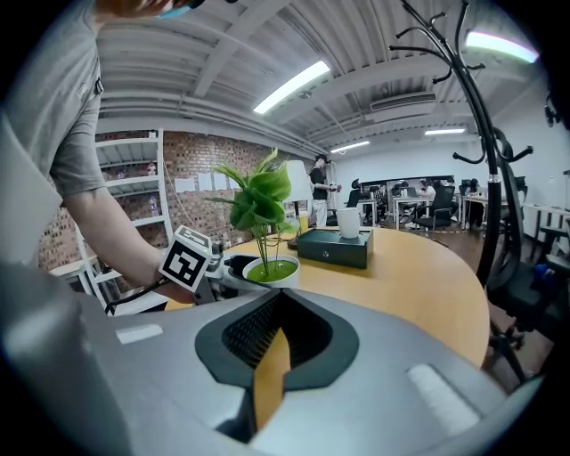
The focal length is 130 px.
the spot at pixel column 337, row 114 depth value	2.62 metres.
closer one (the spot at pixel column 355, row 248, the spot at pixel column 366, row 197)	The spot at pixel column 355, row 248.
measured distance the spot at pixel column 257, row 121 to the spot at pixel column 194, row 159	1.34 metres.
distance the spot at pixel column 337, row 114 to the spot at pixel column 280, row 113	1.45 metres.
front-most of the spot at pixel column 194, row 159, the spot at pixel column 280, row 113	The spot at pixel column 194, row 159.
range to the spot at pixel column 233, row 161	2.37 metres.
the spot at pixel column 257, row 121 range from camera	2.17 metres.
